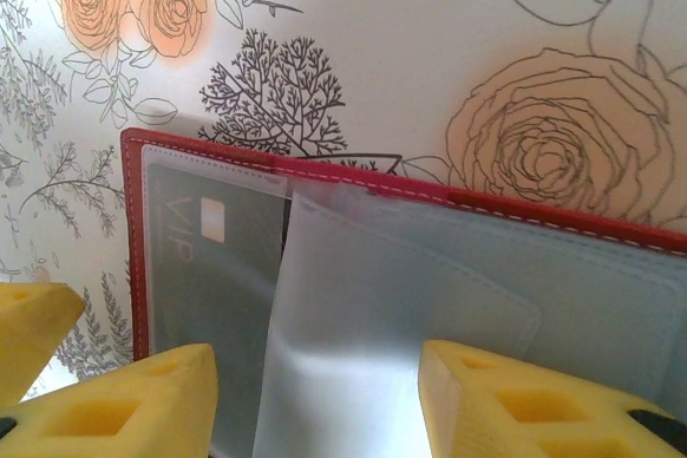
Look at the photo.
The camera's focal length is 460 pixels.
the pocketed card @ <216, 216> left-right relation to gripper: Left
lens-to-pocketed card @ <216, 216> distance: 0.12m
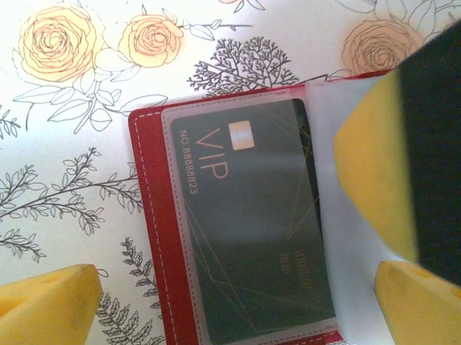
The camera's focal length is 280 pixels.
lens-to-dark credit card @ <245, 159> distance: 0.11m
